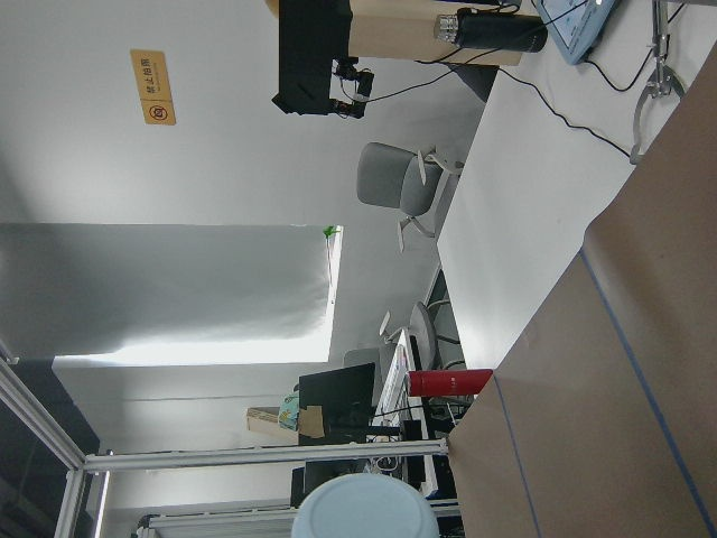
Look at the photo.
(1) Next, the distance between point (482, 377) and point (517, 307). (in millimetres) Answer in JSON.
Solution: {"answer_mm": 217}
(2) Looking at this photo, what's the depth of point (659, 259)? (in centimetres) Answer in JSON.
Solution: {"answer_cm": 60.7}
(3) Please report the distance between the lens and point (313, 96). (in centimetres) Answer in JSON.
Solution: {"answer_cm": 121.1}
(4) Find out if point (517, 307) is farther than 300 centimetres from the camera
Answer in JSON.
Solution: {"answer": false}
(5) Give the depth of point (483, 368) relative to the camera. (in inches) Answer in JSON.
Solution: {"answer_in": 55.2}
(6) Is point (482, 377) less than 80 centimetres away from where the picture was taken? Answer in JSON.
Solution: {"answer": false}
